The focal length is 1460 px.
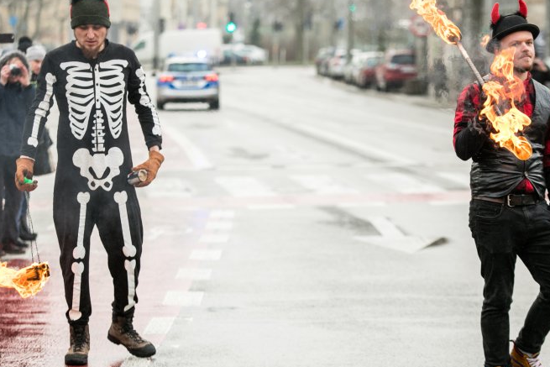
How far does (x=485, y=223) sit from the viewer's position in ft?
22.2

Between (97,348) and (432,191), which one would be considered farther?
(432,191)

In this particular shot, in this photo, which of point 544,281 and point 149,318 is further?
point 149,318

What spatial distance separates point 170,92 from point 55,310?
3280 centimetres

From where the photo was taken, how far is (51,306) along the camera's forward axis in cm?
958

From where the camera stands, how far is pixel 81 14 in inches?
300

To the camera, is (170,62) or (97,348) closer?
(97,348)

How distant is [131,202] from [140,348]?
2.52ft

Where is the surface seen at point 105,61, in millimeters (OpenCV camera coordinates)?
(-881, -633, 7639)

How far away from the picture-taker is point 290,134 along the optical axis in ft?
102

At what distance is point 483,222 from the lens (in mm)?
6780

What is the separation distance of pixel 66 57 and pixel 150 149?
2.26 feet

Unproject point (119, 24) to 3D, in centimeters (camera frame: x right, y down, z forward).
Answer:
(-733, -749, 6932)

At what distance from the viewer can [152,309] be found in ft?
30.8

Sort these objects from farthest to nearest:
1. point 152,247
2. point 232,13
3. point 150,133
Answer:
1. point 232,13
2. point 152,247
3. point 150,133

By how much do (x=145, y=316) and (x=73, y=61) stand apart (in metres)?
2.11

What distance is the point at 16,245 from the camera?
12211 millimetres

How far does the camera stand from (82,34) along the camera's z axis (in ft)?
25.0

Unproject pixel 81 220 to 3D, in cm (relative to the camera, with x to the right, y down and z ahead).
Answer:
(-101, 19, 769)

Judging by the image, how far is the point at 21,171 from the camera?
760cm

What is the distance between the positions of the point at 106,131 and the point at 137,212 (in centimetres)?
48

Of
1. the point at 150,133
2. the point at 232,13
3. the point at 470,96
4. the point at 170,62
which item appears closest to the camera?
the point at 470,96

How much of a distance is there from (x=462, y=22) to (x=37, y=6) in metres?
59.5
